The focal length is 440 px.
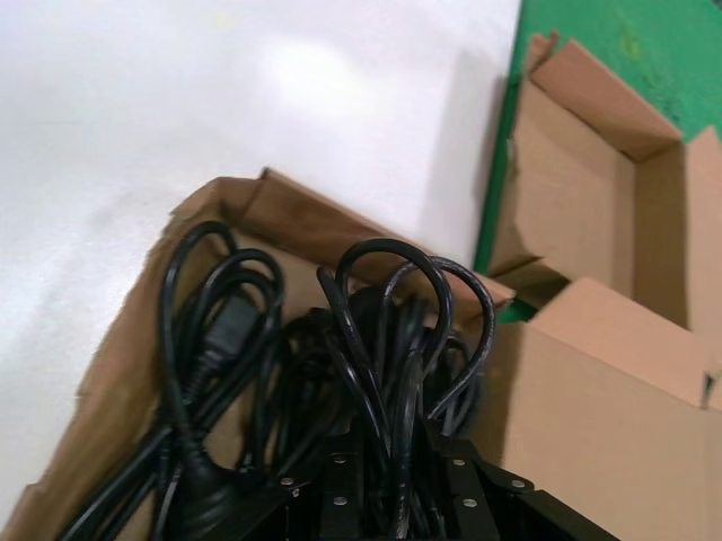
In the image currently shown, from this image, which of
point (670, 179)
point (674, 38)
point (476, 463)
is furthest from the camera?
point (674, 38)

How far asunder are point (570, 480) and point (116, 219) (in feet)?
1.062

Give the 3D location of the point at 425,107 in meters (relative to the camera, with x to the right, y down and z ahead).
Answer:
(0.055, -0.145, 0.385)

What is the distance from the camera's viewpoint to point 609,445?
0.311 m

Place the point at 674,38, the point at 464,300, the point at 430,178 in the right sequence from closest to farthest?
the point at 464,300, the point at 430,178, the point at 674,38

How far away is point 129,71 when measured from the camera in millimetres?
274

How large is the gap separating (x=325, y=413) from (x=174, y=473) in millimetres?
80

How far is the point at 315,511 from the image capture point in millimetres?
112

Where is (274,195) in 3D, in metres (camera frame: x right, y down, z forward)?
(-0.048, -0.042, 0.238)

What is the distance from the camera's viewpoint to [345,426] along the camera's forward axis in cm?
24.1

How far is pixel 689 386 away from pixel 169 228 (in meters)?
0.404

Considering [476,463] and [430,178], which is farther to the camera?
[430,178]

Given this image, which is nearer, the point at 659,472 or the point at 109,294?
the point at 109,294

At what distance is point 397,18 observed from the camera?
15.81 inches

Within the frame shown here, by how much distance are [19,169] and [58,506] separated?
6.67 inches

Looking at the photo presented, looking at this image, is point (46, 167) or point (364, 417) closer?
point (364, 417)

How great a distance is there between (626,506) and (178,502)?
29.9 centimetres

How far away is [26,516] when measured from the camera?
163mm

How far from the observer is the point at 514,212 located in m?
0.336

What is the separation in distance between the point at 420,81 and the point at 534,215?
15.7 centimetres

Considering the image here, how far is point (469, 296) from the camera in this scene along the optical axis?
286 millimetres

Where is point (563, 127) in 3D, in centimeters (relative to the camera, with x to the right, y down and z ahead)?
(20.6, -15.0, 45.2)

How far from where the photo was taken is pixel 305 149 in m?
0.319
